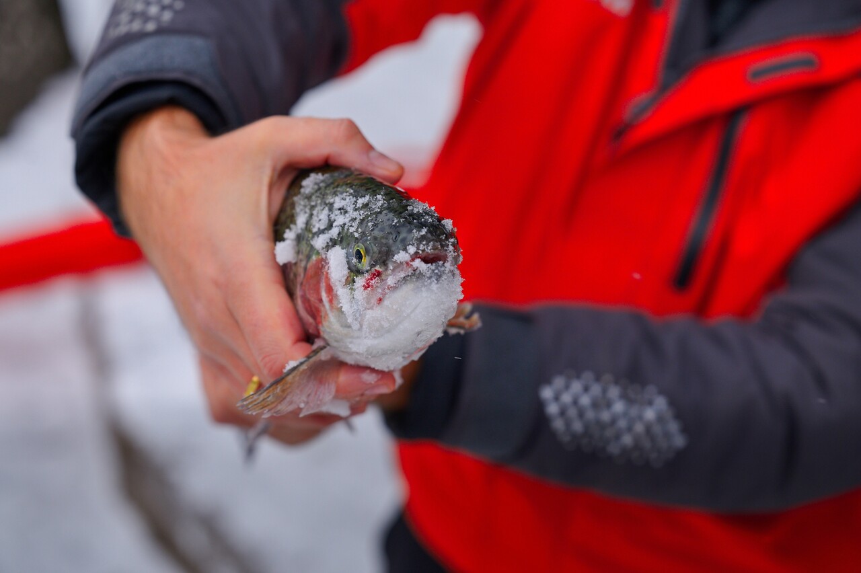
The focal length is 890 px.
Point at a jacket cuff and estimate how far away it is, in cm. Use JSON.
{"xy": [478, 389], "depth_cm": 54.8}
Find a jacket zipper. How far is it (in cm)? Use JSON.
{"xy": [707, 206], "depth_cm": 63.7}
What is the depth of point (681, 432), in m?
0.57
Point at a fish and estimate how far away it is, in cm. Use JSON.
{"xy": [360, 284], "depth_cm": 37.3}
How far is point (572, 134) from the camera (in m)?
0.69
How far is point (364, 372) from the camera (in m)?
0.42
